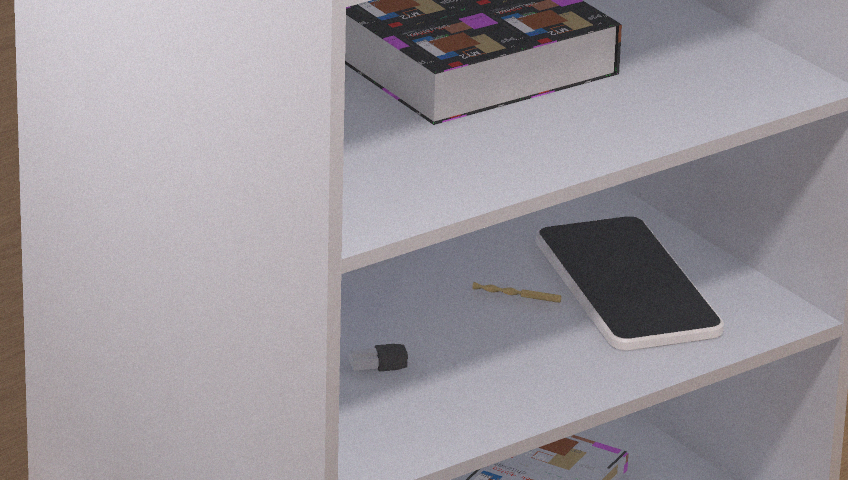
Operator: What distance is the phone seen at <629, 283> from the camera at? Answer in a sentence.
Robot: The depth of the phone seen at <629, 283> is 2.18 metres.
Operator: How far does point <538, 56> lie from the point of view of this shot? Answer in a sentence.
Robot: The camera is separated from point <538, 56> by 2.06 metres.
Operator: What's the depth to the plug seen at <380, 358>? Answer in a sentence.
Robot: The camera is separated from the plug seen at <380, 358> by 2.09 metres.
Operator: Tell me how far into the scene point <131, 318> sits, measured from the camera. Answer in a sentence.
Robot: Point <131, 318> sits 2.08 metres from the camera.
